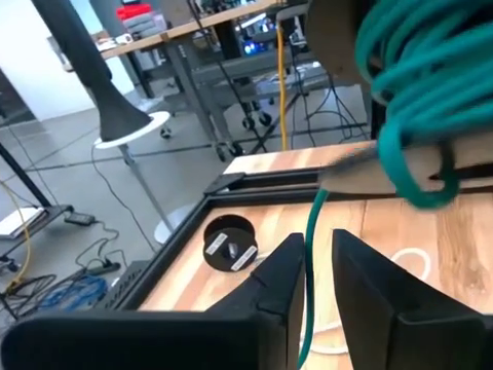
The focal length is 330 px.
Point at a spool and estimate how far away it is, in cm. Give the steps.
Location: (230, 251)
Opposite edges: (230, 215), (230, 271)
Apparent size = 271 - 215 = 56 px
Real size ~ 7.2 cm
Depth = focal length * real size / apparent size = 330 * 7.2 / 56 = 42.4 cm
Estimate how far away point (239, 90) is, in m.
2.545
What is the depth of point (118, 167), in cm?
315.9
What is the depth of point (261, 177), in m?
0.589
